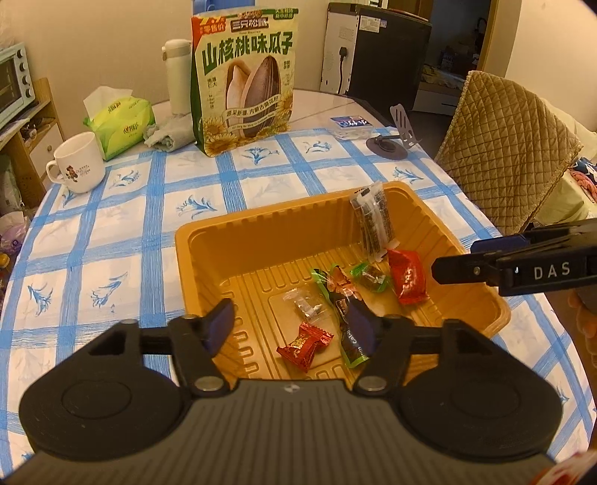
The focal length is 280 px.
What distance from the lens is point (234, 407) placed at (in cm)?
5.2

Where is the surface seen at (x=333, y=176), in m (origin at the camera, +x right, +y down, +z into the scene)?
(0.068, -0.096, 0.438)

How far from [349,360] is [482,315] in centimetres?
14.7

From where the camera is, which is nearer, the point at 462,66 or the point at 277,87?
the point at 277,87

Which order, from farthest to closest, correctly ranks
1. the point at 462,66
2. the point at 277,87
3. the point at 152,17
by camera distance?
the point at 462,66
the point at 152,17
the point at 277,87

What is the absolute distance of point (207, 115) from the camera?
0.40m

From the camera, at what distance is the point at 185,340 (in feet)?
0.26

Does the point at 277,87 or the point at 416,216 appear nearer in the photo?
the point at 416,216

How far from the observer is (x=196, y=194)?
1.287 ft

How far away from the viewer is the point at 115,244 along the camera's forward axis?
316mm

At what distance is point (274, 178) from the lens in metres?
0.43

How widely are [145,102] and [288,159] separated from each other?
329 millimetres

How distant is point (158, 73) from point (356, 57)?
775mm

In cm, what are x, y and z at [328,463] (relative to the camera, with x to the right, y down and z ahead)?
(0.7, 4.0, 3.7)

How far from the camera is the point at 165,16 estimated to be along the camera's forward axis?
732 millimetres

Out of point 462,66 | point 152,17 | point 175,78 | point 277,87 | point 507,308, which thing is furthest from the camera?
point 462,66

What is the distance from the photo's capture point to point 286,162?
45.9cm

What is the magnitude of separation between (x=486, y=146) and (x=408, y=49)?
43.6 cm

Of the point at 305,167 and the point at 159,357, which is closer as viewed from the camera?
the point at 159,357

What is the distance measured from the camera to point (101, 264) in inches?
11.50

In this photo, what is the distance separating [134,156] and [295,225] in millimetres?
378

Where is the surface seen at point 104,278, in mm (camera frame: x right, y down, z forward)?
(-227, 51, 280)

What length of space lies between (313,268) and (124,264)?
0.23 m
